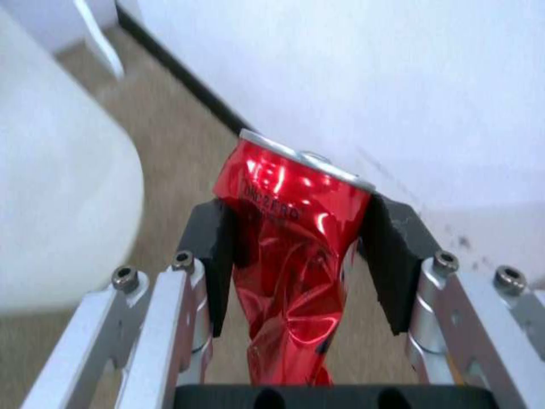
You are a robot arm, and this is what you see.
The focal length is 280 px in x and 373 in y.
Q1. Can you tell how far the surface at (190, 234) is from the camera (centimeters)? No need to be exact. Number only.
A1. 10

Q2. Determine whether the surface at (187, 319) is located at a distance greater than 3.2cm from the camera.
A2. Yep

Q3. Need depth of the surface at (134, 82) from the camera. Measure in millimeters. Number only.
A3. 775

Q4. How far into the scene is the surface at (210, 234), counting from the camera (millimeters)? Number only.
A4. 96

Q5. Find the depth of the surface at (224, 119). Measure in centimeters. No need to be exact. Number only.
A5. 74

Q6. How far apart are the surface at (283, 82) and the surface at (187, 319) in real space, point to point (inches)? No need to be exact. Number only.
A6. 20

